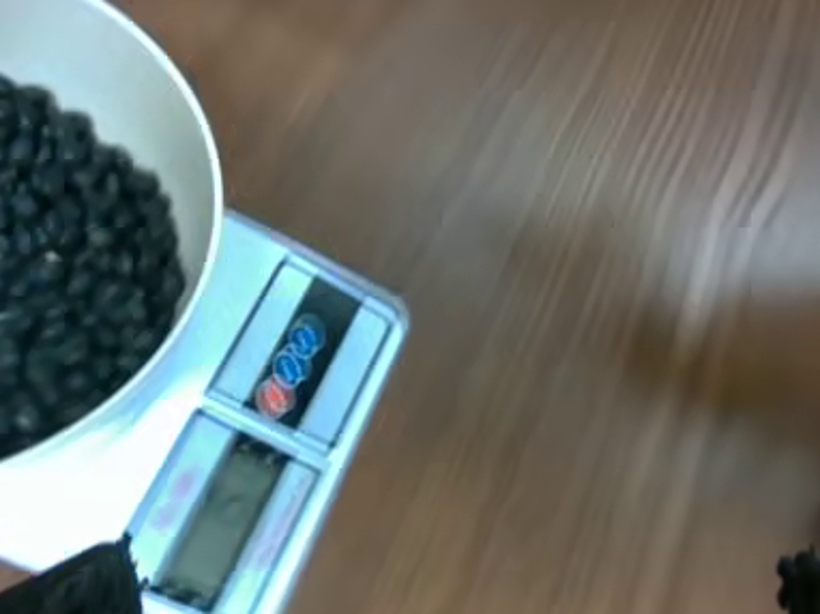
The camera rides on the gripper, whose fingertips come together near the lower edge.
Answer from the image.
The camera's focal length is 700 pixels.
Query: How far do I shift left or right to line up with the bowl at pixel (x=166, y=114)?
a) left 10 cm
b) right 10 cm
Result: a
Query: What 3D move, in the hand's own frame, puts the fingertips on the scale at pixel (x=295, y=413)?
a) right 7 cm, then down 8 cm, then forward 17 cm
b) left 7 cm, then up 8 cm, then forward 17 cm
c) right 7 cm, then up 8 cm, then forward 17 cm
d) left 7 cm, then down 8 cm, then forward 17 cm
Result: d
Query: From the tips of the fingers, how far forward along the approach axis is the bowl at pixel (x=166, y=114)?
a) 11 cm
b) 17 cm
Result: b
